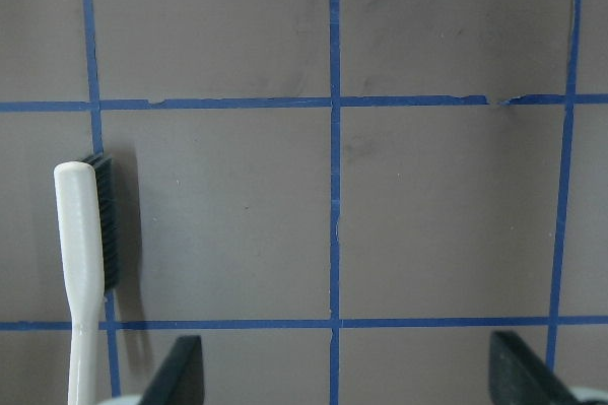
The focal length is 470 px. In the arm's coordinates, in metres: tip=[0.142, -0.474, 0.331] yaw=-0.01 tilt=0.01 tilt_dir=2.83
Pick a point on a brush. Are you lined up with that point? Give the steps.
Brush: pixel (81, 183)
Spot straight below the gripper: (324, 200)
Offset right in the image ≈ -0.224 m
Offset up in the image ≈ 0.029 m
Image right, in the arm's axes = (cos(yaw), sin(yaw)) = (cos(-0.01), sin(-0.01)) = (1.000, -0.010)
Image up, in the arm's axes = (-sin(yaw), cos(yaw)) = (0.010, 1.000)
Move = offset right × image right + offset up × image up = -0.224 × (1.000, -0.010) + 0.029 × (0.010, 1.000) = (-0.224, 0.031) m
Goal = tip + move = (0.142, -0.474) + (-0.224, 0.031) = (-0.082, -0.443) m
Length of the move = √((-0.224)² + 0.031²) = 0.226 m
Lined up (within 0.02 m)? 0.226 ≥ 0.02, so no
